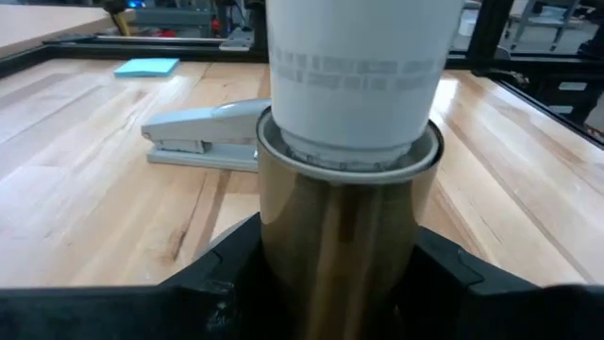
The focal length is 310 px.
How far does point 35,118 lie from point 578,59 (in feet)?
2.507

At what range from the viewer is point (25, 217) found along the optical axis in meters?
0.195

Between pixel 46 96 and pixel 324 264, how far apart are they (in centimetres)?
43.8

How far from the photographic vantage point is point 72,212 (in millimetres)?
199

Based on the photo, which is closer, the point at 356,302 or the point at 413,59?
the point at 413,59

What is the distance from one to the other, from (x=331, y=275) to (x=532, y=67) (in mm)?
596

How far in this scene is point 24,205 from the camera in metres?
0.204

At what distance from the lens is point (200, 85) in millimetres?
408

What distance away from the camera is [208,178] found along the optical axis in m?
0.238

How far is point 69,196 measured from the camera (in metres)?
0.213

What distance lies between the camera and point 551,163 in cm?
27.2

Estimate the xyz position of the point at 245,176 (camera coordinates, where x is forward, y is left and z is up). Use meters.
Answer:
(0.242, 0.046, -0.002)

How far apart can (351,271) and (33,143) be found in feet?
1.076

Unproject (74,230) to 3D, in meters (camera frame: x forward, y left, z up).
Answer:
(0.186, 0.142, -0.035)

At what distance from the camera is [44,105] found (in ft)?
1.103

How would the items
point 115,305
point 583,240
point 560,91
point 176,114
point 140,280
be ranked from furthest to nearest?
point 560,91 > point 176,114 > point 583,240 > point 140,280 > point 115,305

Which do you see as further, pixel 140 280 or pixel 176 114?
pixel 176 114
